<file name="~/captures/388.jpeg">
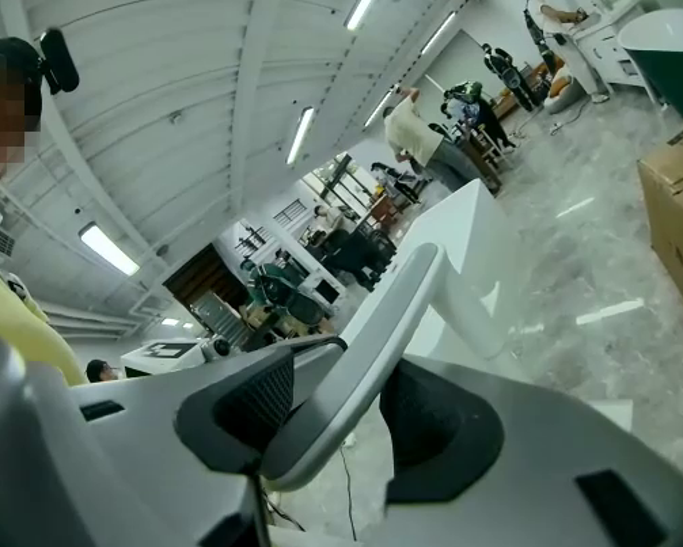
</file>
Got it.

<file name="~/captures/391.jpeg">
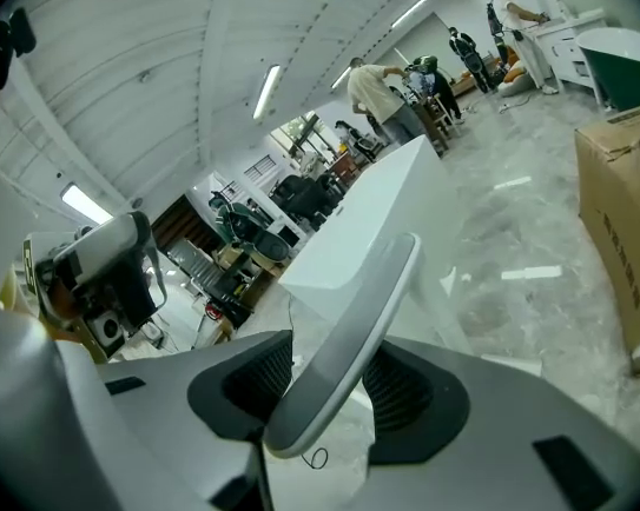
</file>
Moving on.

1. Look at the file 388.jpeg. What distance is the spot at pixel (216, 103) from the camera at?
1.53 meters
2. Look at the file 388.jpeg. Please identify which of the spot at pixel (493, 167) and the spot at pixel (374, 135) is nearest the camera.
the spot at pixel (493, 167)
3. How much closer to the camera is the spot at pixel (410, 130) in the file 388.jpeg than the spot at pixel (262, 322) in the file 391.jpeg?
0.63 meters
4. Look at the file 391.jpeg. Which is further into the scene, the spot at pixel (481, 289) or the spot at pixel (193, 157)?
the spot at pixel (193, 157)
